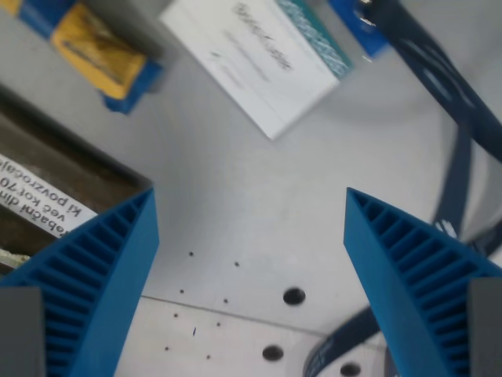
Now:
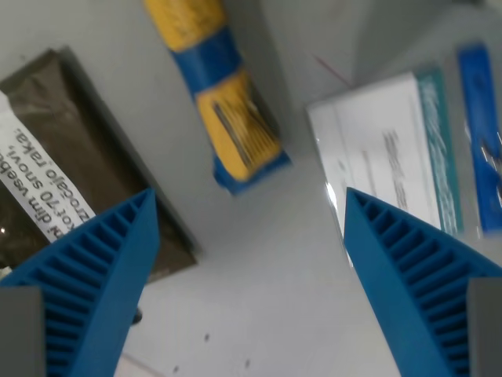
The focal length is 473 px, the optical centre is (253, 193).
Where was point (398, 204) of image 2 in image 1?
[281, 67]
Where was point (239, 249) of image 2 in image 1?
[174, 165]
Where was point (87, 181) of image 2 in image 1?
[25, 157]
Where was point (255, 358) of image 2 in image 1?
[240, 256]
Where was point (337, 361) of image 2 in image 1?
[310, 231]
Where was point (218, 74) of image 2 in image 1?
[53, 16]
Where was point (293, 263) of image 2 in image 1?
[224, 158]
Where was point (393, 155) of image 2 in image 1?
[251, 23]
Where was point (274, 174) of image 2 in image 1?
[165, 87]
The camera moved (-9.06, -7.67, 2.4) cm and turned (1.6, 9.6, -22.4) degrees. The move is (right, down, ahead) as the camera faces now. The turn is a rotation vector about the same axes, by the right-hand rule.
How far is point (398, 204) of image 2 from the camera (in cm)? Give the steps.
Match in image 1: (281, 67)
Lens distortion: small
Without the rotation = (281, 67) rotated by (-1.6, -9.6, 22.4) degrees = (247, 86)
Shift in x = 247 - 398 = -151 px
Pixels from centre = 247 - 253 = -6 px
Depth = (focal length · move right - pixels from centre · move ahead) / shift = (473 · (-9.06) - (-6) · 2.4) / (-151) = (-4285.38 - (-14.4)) / (-151) = -4270.98 / (-151) = 28.3 cm
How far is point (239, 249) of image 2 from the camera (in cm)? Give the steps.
Match in image 1: (174, 165)
Lens distortion: small
Without the rotation = (174, 165) rotated by (-1.6, -9.6, 22.4) degrees = (107, 132)
Shift in x = 107 - 239 = -132 px
Pixels from centre = 107 - 253 = -146 px
Depth = (focal length · move right - pixels from centre · move ahead) / shift = (473 · (-9.06) - (-146) · 2.4) / (-132) = (-4285.38 - (-350.4)) / (-132) = -3934.98 / (-132) = 29.8 cm
